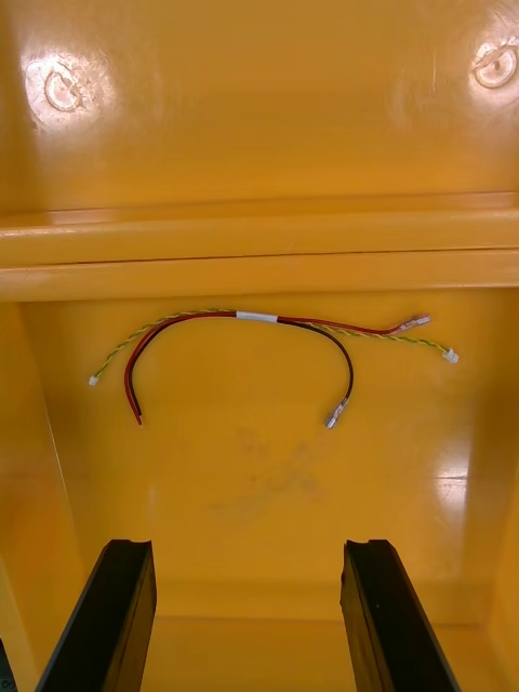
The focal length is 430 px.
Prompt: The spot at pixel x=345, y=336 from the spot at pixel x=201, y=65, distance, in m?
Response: 0.157 m.

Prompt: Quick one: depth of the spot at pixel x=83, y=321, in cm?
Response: 25.0 cm.

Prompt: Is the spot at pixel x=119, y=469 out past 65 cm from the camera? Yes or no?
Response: No.

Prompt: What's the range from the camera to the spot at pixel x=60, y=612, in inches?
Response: 11.2 in.

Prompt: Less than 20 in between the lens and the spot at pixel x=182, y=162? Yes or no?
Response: Yes.

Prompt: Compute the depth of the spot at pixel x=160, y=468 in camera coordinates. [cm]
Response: 28.3 cm.

